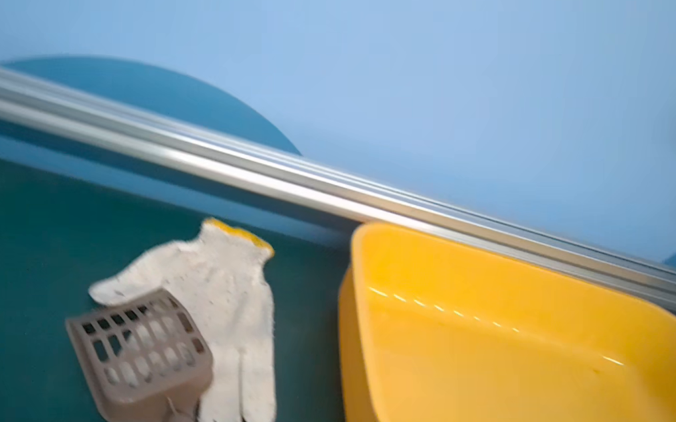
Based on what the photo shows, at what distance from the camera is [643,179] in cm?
51.8

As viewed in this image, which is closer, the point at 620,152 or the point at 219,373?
the point at 219,373

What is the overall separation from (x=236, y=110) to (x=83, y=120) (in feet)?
0.453

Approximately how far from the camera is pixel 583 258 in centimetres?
48.8

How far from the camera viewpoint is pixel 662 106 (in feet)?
1.588

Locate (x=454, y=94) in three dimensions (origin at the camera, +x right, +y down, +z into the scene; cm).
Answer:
(9.3, -8.9, 45.4)

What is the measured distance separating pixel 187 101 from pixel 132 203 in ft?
0.347

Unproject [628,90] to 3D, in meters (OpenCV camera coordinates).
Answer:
(0.232, -0.087, 0.473)

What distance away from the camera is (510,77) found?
17.86 inches

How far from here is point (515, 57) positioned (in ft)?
1.463

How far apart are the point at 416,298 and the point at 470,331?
59mm

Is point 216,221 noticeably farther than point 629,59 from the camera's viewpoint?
No

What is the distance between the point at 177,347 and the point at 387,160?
0.907 feet

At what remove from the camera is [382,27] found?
1.367ft

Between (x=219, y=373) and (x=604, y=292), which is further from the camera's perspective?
(x=604, y=292)

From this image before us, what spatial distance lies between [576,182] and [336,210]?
0.242 metres

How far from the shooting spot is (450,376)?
0.407m

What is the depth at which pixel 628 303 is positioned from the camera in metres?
0.491

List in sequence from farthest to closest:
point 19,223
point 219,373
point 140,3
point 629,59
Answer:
point 629,59, point 140,3, point 19,223, point 219,373

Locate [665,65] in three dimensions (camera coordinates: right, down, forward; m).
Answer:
(0.253, -0.102, 0.467)

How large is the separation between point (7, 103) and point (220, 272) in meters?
0.227

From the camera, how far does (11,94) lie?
13.62 inches

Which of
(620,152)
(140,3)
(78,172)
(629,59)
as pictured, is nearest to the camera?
(140,3)
